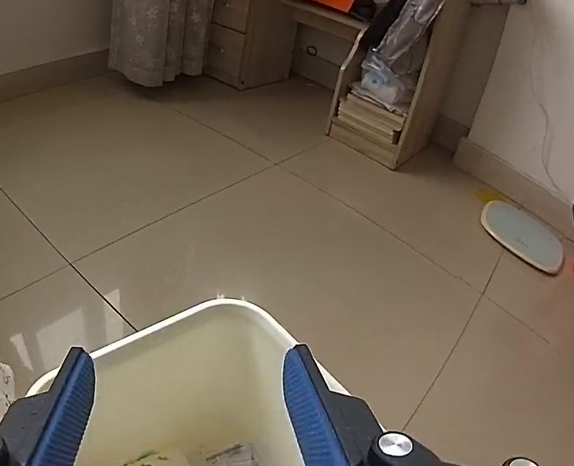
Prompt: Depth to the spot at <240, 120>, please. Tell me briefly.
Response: Depth: 130.6 centimeters.

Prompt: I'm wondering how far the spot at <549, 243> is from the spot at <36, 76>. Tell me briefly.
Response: Just about 161.2 centimeters.

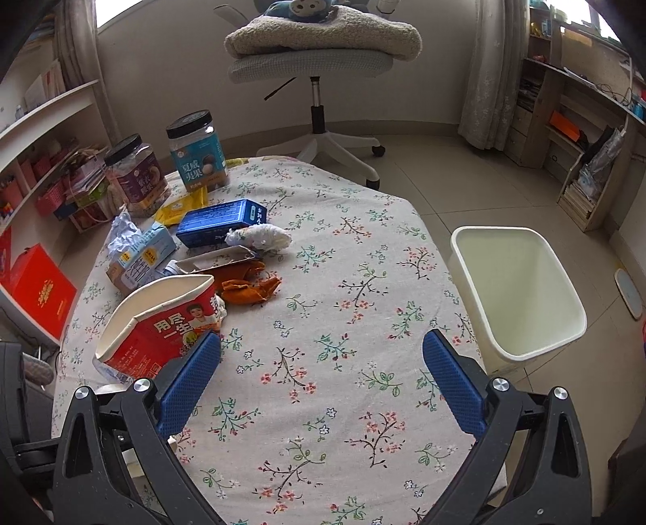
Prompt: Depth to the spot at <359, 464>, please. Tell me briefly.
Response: Depth: 16.3 centimeters.

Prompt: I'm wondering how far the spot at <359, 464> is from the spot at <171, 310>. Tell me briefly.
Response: Just about 21.7 centimeters.

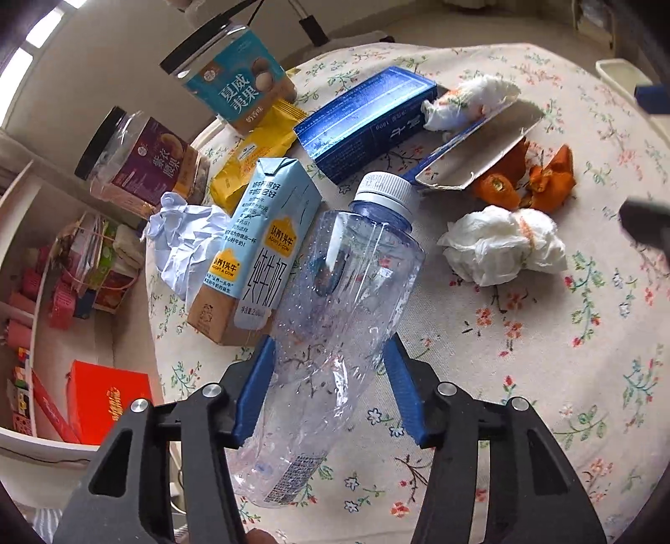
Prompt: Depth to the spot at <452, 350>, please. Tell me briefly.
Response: Depth: 12.0 centimeters.

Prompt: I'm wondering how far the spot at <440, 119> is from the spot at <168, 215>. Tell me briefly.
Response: Just about 20.6 centimeters.

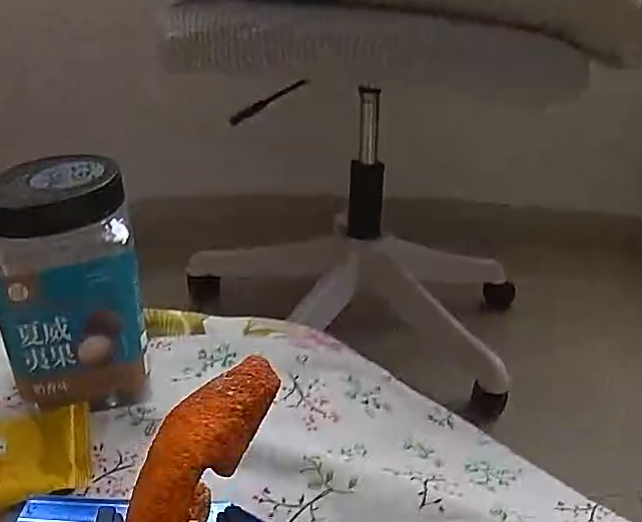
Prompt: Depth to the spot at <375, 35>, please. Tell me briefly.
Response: Depth: 57.6 centimeters.

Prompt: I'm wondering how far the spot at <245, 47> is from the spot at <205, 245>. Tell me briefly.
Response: Just about 73.5 centimeters.

